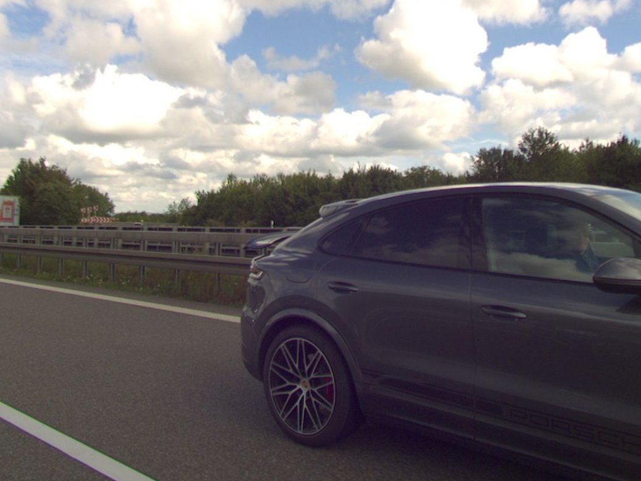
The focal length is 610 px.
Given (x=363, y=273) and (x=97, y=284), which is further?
(x=97, y=284)

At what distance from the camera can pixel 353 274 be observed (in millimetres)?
5691

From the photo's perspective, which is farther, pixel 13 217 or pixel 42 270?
pixel 13 217

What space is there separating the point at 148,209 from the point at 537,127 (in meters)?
52.4

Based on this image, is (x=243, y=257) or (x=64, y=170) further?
(x=64, y=170)

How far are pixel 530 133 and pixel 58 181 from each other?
57865 millimetres

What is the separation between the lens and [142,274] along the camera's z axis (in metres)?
13.6

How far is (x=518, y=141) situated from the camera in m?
53.6

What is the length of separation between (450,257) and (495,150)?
178 feet

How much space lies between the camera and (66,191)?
238 ft

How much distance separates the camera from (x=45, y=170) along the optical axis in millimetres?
76756

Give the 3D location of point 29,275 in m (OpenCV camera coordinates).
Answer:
(-7.67, 0.89, 16.20)

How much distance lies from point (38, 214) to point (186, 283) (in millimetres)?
71098

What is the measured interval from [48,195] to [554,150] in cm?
5482

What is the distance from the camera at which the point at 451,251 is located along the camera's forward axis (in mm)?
4994

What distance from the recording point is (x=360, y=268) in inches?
217

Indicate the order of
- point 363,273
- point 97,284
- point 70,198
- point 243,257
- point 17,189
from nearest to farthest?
point 243,257
point 363,273
point 97,284
point 70,198
point 17,189

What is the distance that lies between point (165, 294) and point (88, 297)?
4.68 ft

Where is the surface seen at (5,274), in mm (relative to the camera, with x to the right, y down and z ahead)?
(-8673, 887, 16937)

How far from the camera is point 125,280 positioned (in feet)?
47.3

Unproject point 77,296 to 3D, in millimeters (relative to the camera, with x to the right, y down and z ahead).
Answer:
(-4661, 1036, 11764)

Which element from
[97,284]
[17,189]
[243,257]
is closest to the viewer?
[243,257]

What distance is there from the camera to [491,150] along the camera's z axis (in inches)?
2187
